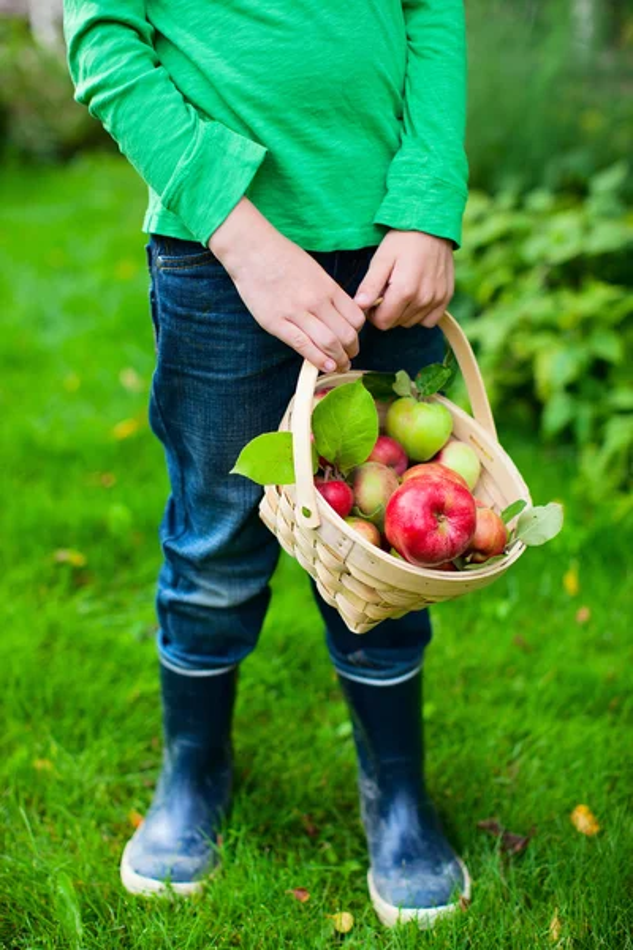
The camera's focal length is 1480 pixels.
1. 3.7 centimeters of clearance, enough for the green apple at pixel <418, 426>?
No.
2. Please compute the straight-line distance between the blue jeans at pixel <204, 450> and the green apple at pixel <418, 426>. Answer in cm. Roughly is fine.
About 20 centimeters apart.
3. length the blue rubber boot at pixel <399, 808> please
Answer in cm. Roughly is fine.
About 25 centimeters.
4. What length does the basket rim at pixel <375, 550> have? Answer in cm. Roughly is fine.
It's about 22 centimeters long.
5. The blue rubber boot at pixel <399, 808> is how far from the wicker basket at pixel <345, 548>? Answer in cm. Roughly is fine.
That's roughly 42 centimeters.
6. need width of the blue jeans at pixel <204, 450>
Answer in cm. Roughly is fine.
28 centimeters
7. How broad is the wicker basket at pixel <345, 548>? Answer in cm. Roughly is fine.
21 centimeters, roughly.
